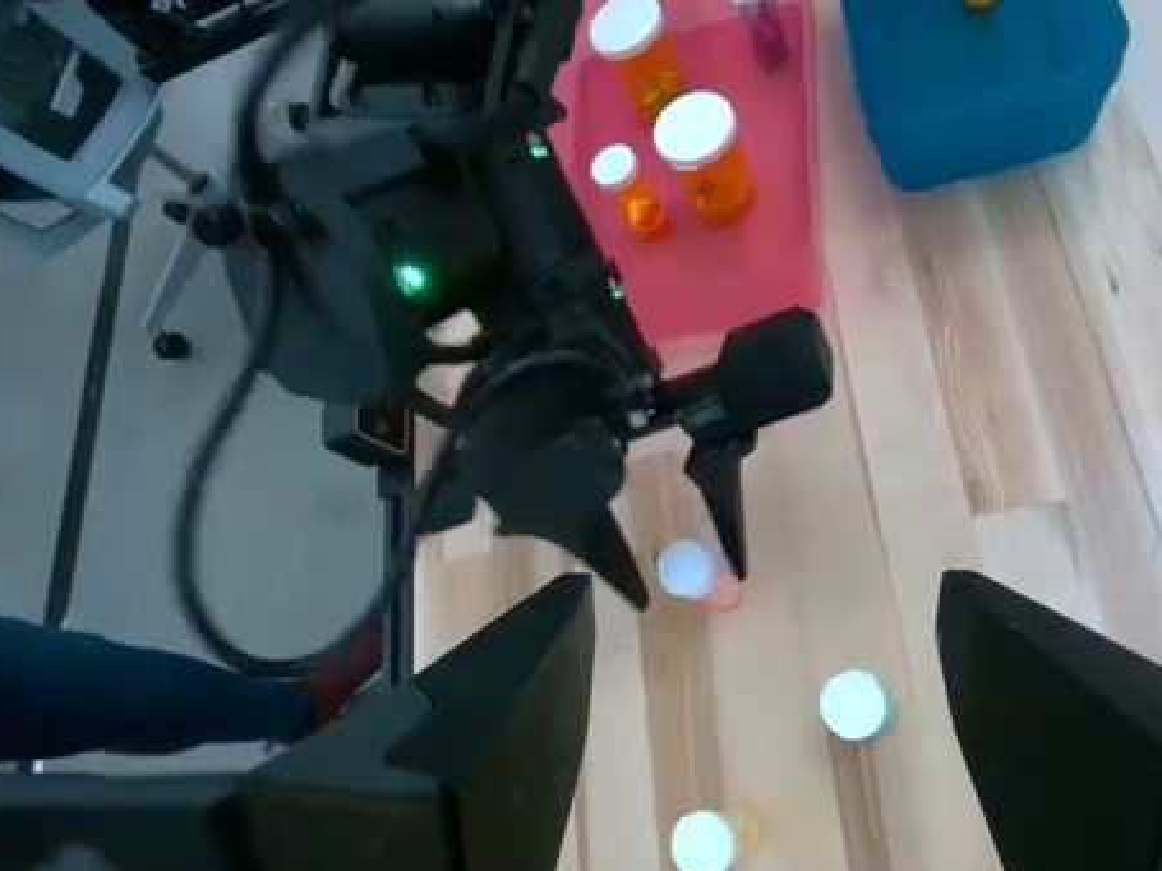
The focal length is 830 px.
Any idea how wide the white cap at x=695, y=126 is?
In reality, the white cap at x=695, y=126 is 0.045 meters wide.
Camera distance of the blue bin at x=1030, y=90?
The blue bin at x=1030, y=90 has a depth from the camera of 0.397 meters.
